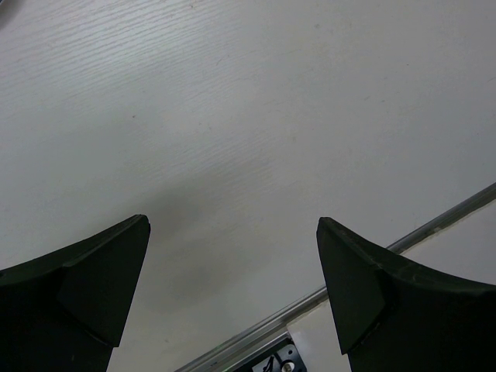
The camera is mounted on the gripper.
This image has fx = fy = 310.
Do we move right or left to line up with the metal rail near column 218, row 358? left
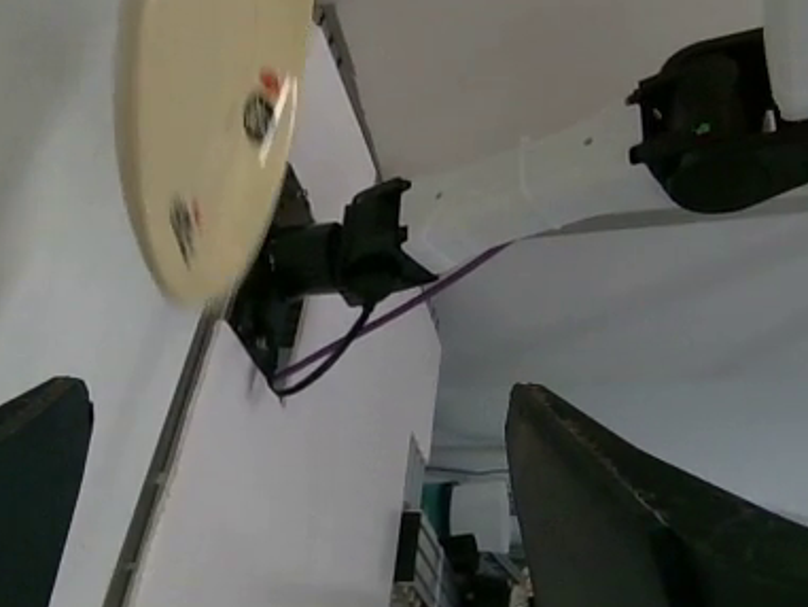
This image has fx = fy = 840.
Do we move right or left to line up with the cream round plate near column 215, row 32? left
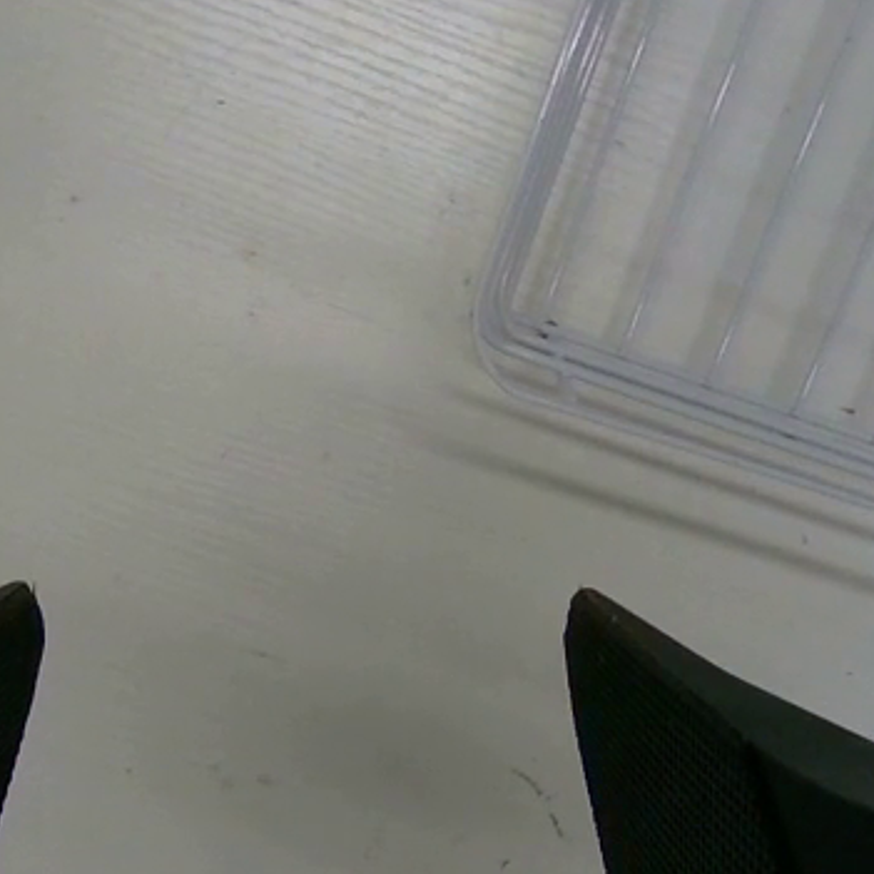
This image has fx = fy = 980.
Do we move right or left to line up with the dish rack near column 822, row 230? right
